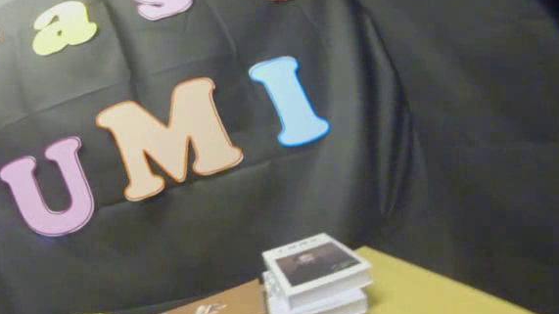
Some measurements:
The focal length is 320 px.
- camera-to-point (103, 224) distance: 844 millimeters
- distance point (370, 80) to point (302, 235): 638 millimeters
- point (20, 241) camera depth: 757 millimeters
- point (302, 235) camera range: 979 millimeters
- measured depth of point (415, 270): 718 millimeters
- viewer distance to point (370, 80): 1070 millimeters
